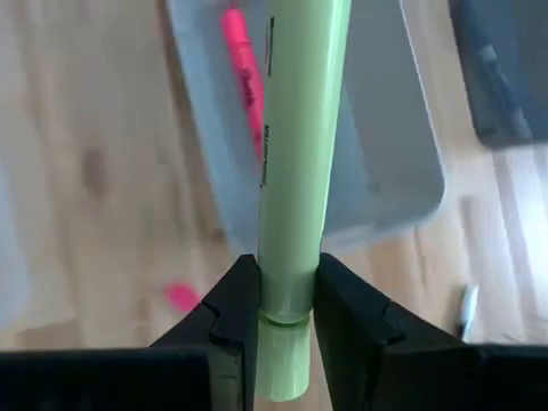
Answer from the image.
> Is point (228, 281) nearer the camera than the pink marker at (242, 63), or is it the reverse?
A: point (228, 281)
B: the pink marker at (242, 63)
A
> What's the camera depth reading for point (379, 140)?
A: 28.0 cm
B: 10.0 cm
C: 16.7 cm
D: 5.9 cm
A
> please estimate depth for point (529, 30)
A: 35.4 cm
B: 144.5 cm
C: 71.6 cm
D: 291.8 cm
A
